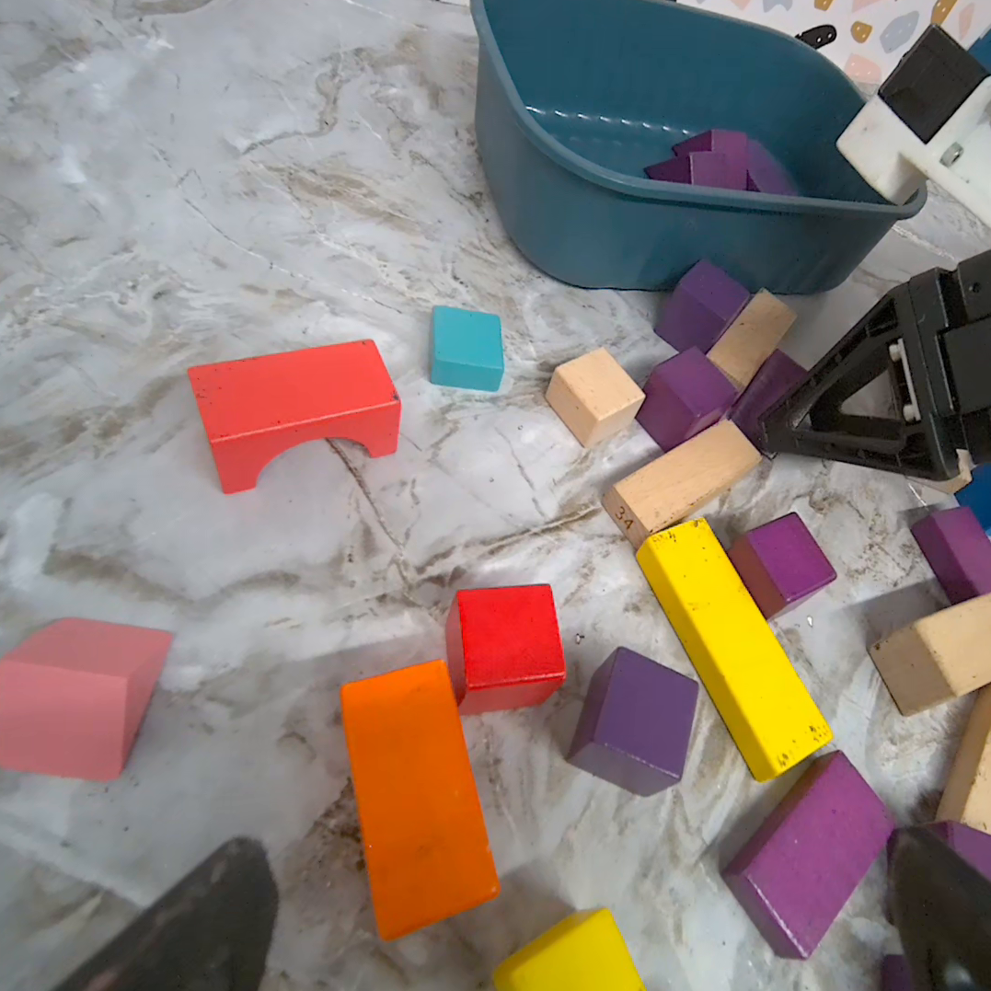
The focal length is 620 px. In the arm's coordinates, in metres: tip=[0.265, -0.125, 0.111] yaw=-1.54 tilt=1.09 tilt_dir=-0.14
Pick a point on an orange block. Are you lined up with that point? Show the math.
Orange block: pixel (420, 802)
Where the gripper would land if lowered straight down: (498, 891)
Gap right in the picture ≈ -0.020 m
Gap up in the picture ≈ 0.018 m
Picture right, in the arm's axes = (cos(yaw), sin(yaw)) = (cos(-1.54), sin(-1.54)) = (0.031, -1.000)
Picture up, in the arm's axes = (-sin(yaw), cos(yaw)) = (1.000, 0.031)
Move = gap right * picture right + gap up * picture up = -0.020 * (0.031, -1.000) + 0.018 * (1.000, 0.031) = (0.017, 0.021) m
Goal = tip + move = (0.265, -0.125) + (0.017, 0.021) = (0.282, -0.104) m
Distance to move = sqrt(0.017^2 + 0.021^2) = 0.027 m
Lined up (within 0.02 m)? 0.027 >= 0.02, so no
